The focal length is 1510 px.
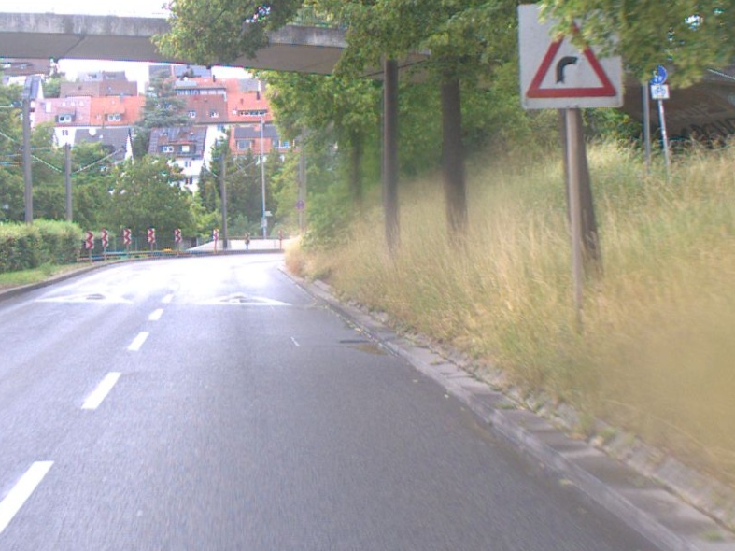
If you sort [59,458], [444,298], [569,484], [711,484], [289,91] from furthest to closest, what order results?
[289,91]
[444,298]
[59,458]
[569,484]
[711,484]

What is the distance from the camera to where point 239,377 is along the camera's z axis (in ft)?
47.2

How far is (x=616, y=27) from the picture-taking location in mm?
13171

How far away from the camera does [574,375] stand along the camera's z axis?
1126cm

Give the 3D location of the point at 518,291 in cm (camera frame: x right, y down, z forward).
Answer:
(141, 15, 1422)

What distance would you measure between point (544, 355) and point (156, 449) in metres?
3.60

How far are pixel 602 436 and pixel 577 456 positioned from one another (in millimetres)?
452

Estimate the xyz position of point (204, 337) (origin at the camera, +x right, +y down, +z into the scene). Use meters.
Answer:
(-2.10, 0.76, 19.39)

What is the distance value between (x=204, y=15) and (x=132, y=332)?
4229mm

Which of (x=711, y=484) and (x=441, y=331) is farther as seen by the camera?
(x=441, y=331)

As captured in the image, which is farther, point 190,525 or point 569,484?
point 569,484

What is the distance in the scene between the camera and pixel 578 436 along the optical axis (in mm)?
9881

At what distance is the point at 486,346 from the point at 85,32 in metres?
18.3

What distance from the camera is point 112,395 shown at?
13.1 m

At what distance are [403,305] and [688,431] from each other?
12.7 meters

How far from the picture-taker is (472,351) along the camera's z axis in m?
15.2

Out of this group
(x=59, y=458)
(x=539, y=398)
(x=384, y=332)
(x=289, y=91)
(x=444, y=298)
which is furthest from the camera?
(x=289, y=91)

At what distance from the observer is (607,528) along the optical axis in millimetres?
7462

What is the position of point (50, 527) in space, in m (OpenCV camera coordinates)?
(-1.58, 1.19, 7.47)

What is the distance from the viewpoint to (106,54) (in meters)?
35.5

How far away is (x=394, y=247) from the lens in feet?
86.2

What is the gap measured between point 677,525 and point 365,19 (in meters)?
13.5

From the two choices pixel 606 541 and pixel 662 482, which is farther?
pixel 662 482
